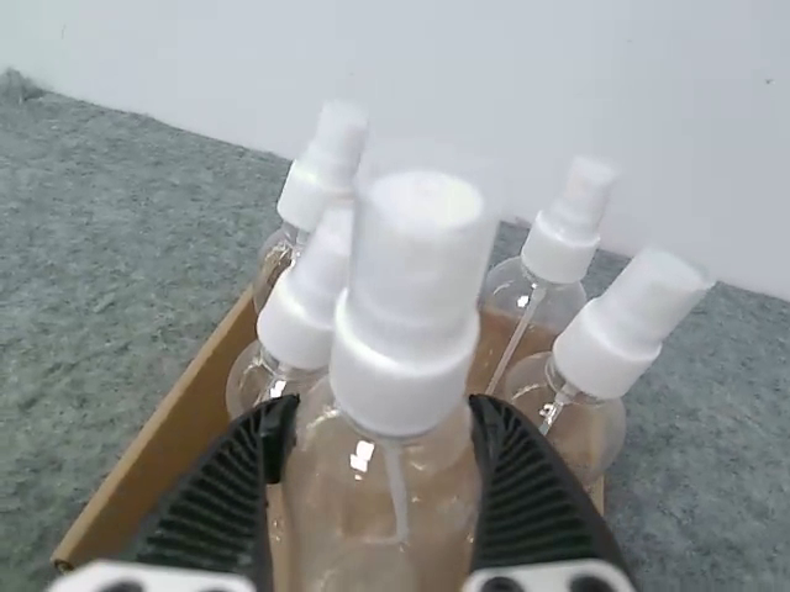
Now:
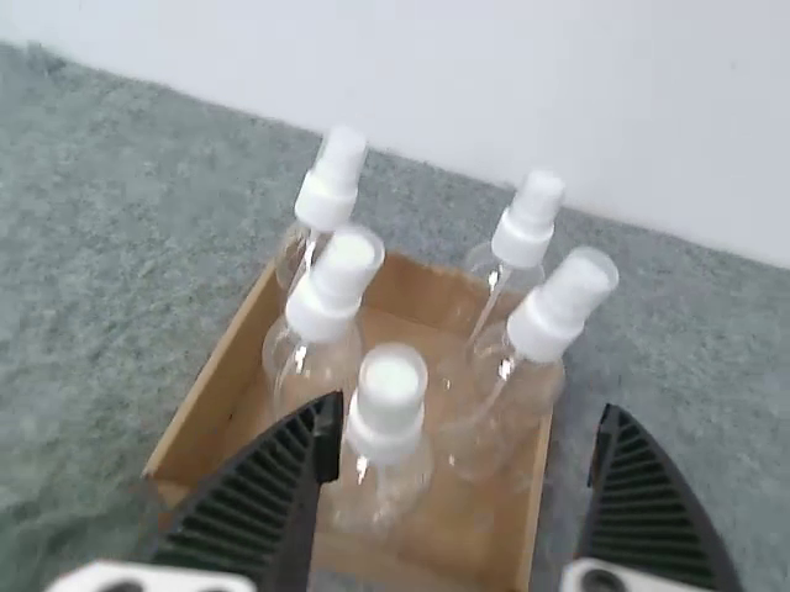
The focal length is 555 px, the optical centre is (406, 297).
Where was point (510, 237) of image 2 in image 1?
[547, 243]
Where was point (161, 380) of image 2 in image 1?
[107, 434]
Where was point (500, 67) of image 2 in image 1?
[512, 90]
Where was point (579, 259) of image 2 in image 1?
[656, 252]
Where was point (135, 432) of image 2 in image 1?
[64, 502]
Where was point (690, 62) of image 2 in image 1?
[723, 80]
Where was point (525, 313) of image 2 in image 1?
[579, 327]
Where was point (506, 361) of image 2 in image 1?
[550, 405]
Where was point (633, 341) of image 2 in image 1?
[677, 391]
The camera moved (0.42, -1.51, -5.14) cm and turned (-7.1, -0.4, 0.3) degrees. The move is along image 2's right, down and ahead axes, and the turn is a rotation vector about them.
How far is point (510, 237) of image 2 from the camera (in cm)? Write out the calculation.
Match in image 1: (547, 243)
Lens distortion: small
With the camera's turn undone = (547, 243) rotated by (7.1, 0.4, -0.3) degrees = (554, 171)
Disparity in y = 171 - 237 = -66 px
Pixels from centre = 171 - 297 = -126 px
Depth = (focal length * move down - pixels from centre * move ahead) / disparity = (555 * (-1.51) - (-126) * (-5.14)) / (-66) = (-838.05 - 647.64) / (-66) = -1485.69 / (-66) = 22.5 cm
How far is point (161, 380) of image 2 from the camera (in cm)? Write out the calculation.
Match in image 1: (107, 434)
Lens distortion: small
With the camera's turn undone = (107, 434) rotated by (7.1, 0.4, -0.3) degrees = (119, 364)
Disparity in x = 119 - 161 = -42 px
Pixels from centre = 119 - 406 = -287 px
Depth = (focal length * move right - pixels from centre * move ahead) / disparity = (555 * 0.42 - (-287) * (-5.14)) / (-42) = (233.1 - 1475.18) / (-42) = -1242.08 / (-42) = 29.6 cm
